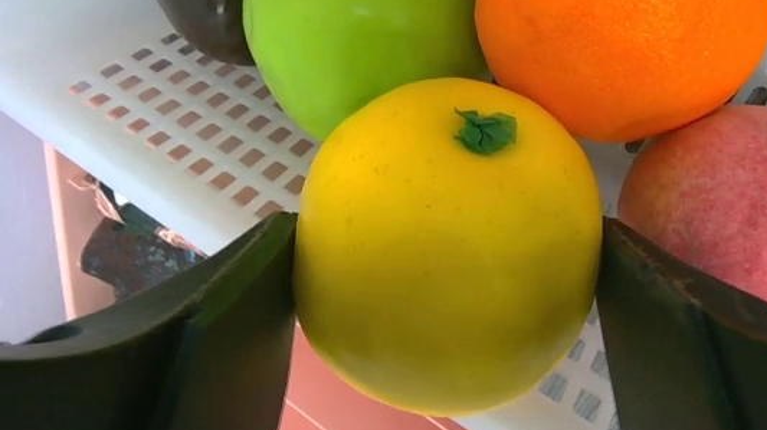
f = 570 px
The round yellow fruit near (449, 252) is approximately 66 mm in width.
The camera is separated from the round yellow fruit near (449, 252) by 108 mm.
